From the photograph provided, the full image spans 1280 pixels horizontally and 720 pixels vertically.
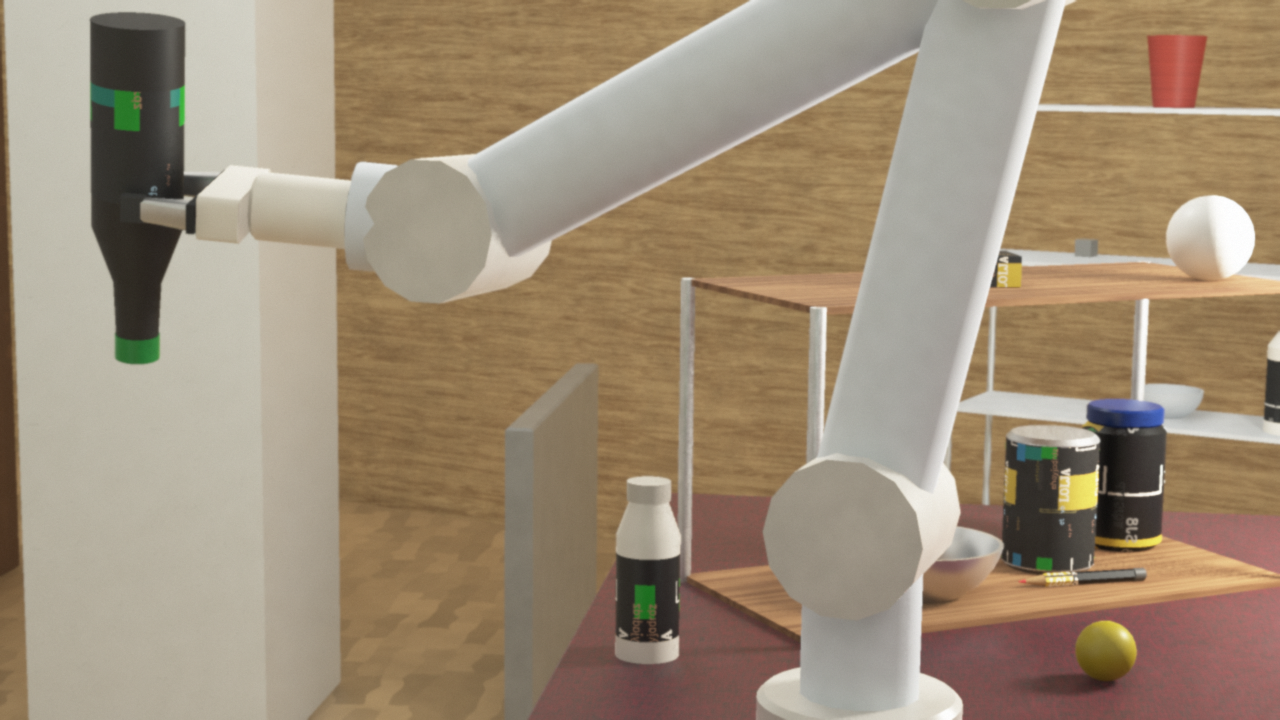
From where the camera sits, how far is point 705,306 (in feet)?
14.077

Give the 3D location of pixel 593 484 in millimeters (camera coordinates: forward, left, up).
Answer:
(3657, 86, -231)

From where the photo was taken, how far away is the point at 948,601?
4.888ft

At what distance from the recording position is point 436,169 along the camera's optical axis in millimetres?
1248

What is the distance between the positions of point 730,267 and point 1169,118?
99.2cm

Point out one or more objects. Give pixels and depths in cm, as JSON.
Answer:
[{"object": "can", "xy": [1050, 499], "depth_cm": 155.9}, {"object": "jar", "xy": [1128, 473], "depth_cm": 163.5}]

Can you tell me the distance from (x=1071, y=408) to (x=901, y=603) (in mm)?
1592

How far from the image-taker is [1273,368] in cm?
248.2

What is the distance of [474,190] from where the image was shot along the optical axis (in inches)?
48.82

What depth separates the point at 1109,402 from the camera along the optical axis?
1672 millimetres

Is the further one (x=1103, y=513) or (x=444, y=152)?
(x=444, y=152)

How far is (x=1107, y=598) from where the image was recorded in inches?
59.21

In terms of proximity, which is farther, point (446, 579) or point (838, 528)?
point (446, 579)

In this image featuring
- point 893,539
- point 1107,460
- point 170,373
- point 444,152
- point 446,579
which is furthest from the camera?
point 444,152

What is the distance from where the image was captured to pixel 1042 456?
155.6cm

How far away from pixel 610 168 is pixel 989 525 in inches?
27.80

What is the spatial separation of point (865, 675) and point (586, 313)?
333.3cm

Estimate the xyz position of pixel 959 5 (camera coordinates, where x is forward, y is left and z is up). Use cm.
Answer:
(106.5, -17.3, 19.2)
